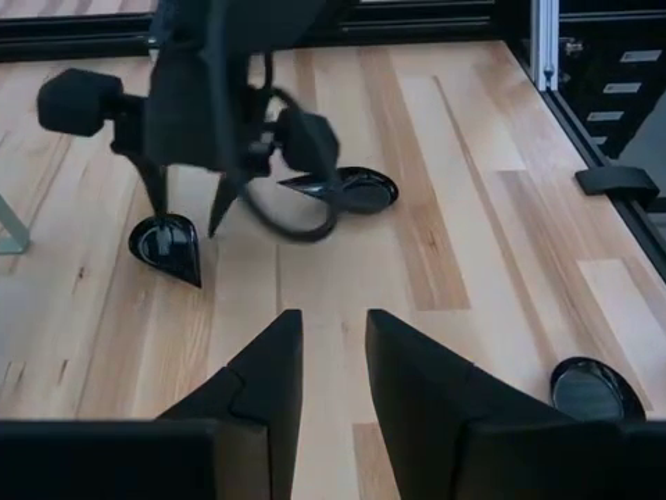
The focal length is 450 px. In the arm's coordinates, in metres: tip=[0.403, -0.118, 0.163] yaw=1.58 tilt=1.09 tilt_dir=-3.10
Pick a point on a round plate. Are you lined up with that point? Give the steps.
Round plate: pixel (593, 389)
Going straight down, the gripper lands: below the picture
Gap right in the picture ~ 0.153 m
Gap up in the picture ~ 0.059 m
Picture right, in the arm's axes = (cos(yaw), sin(yaw)) = (cos(1.58), sin(1.58)) = (-0.009, 1.000)
Picture up, in the arm's axes = (-sin(yaw), cos(yaw)) = (-1.000, -0.009)
Move = gap right * picture right + gap up * picture up = 0.153 * (-0.009, 1.000) + 0.059 * (-1.000, -0.009) = (-0.060, 0.152) m
Target = tip + move = (0.403, -0.118) + (-0.060, 0.152) = (0.343, 0.034) m
Distance to move = sqrt((-0.060)**2 + 0.152**2) = 0.163 m
Lined up (within 0.02 m)? 0.163 >= 0.02, so no
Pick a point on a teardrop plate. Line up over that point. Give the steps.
Teardrop plate: pixel (355, 188)
Going straight down, the gripper lands: below the picture
Gap right in the picture ~ 0.028 m
Gap up in the picture ~ 0.229 m
Picture right, in the arm's axes = (cos(yaw), sin(yaw)) = (cos(1.58), sin(1.58)) = (-0.009, 1.000)
Picture up, in the arm's axes = (-sin(yaw), cos(yaw)) = (-1.000, -0.009)
Move = gap right * picture right + gap up * picture up = 0.028 * (-0.009, 1.000) + 0.229 * (-1.000, -0.009) = (-0.229, 0.026) m
Target = tip + move = (0.403, -0.118) + (-0.229, 0.026) = (0.174, -0.092) m
Distance to move = sqrt((-0.229)**2 + 0.026**2) = 0.230 m
Lined up to begin with (within 0.02 m)? 0.230 >= 0.02, so no
